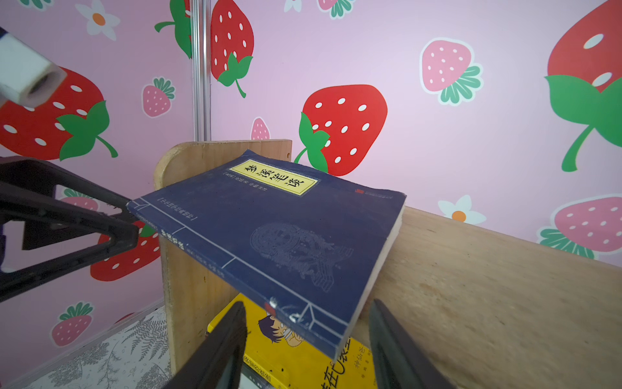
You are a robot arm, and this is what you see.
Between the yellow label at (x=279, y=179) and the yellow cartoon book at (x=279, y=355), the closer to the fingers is the yellow label.
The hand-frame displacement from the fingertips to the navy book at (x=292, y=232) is 0.008 m to the left, 0.002 m up and 0.051 m forward.
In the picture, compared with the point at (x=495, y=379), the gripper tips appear higher.
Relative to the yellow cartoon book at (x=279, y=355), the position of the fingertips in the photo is higher.
